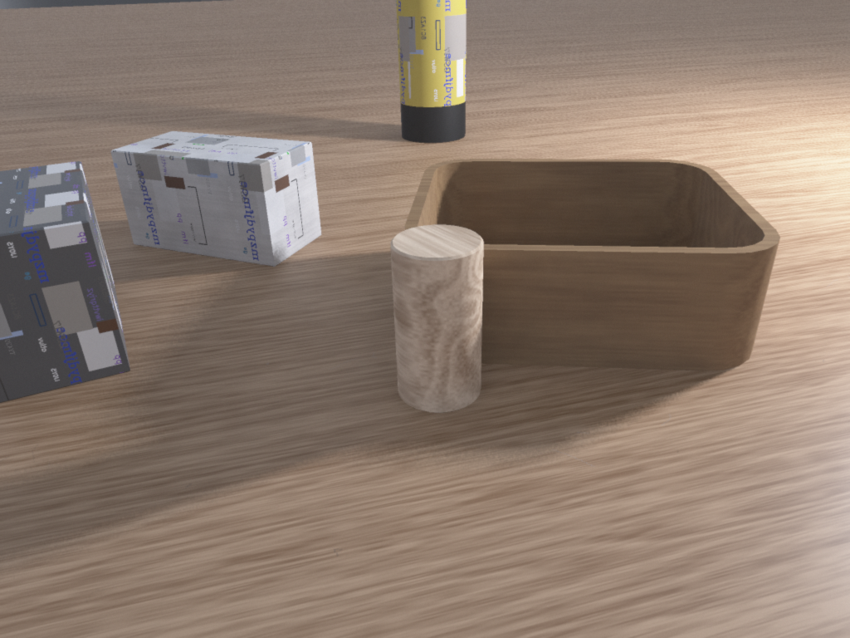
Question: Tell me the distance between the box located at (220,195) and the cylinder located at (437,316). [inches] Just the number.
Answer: 9

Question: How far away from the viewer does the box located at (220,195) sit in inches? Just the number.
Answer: 17

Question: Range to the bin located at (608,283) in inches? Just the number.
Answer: 12

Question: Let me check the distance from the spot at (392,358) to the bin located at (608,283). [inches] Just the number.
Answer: 5

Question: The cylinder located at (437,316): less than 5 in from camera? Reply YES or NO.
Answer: NO

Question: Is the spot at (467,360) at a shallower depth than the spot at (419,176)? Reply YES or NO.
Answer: YES

